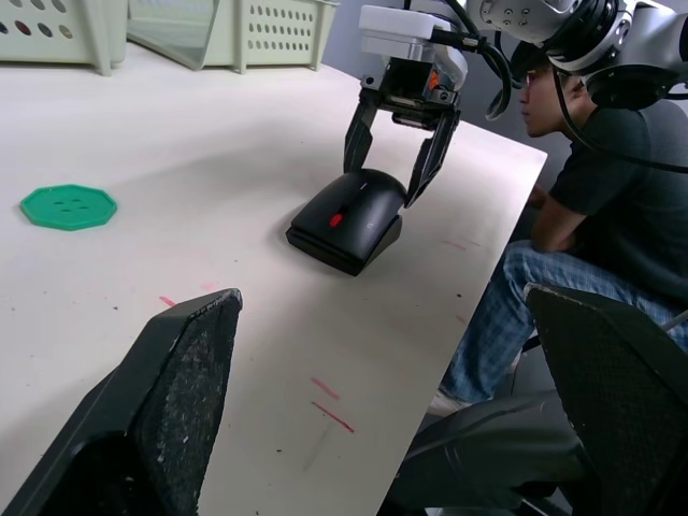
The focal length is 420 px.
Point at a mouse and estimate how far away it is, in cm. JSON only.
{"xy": [349, 223], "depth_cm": 27.5}
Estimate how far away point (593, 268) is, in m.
0.917
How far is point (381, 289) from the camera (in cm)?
26.1
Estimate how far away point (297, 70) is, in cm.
73.9
